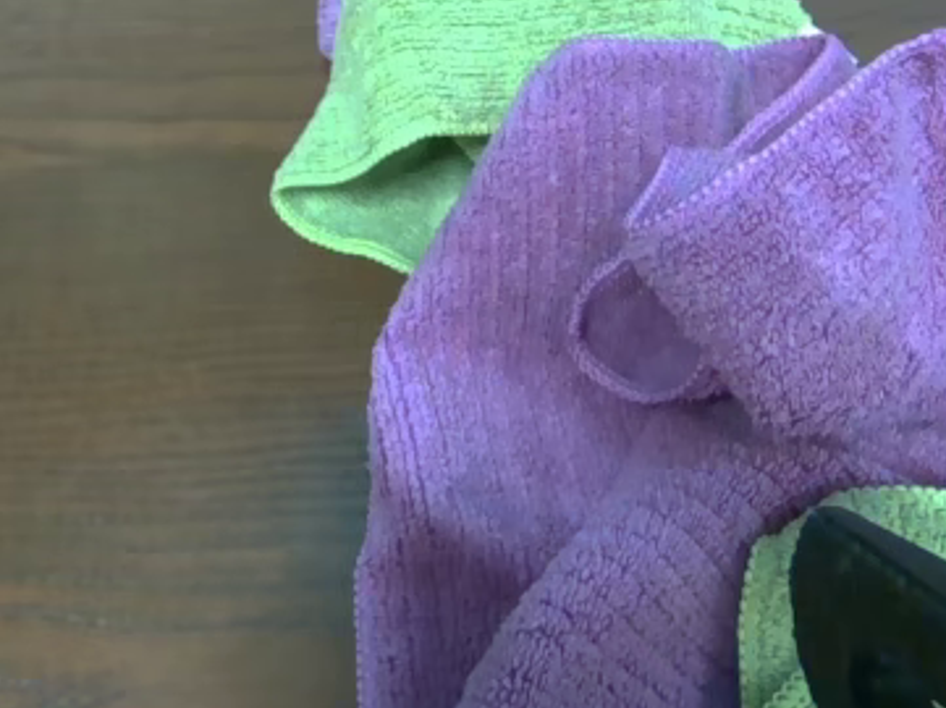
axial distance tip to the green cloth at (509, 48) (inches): 7.1
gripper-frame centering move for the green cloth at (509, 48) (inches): 1.6 right and 1.0 up
